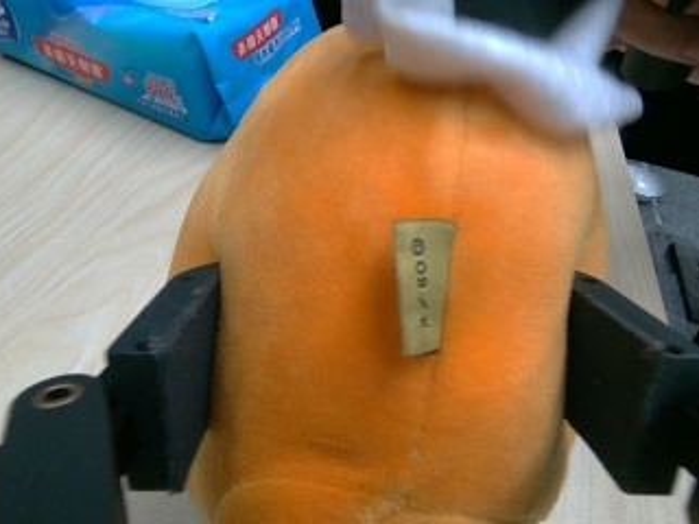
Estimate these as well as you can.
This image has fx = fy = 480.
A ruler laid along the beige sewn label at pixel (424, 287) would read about 20 millimetres.
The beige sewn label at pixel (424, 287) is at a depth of 71 millimetres.
